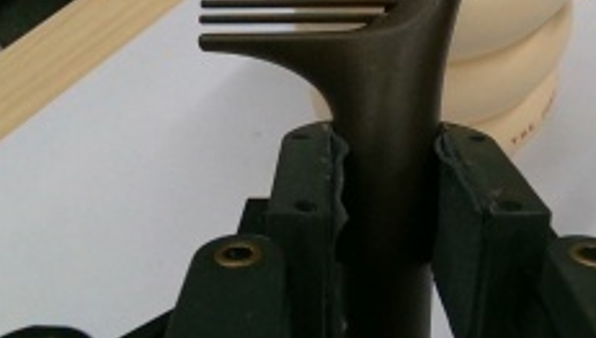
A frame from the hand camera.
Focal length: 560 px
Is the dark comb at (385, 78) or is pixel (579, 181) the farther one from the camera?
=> pixel (579, 181)
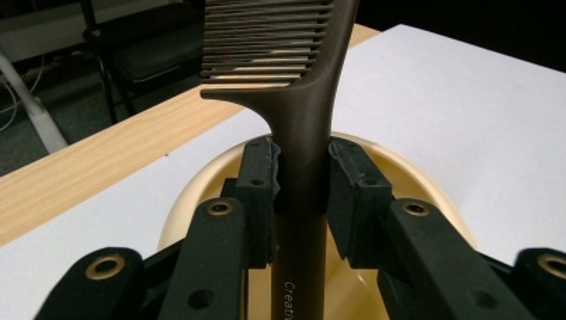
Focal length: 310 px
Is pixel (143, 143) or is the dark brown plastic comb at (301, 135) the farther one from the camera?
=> pixel (143, 143)
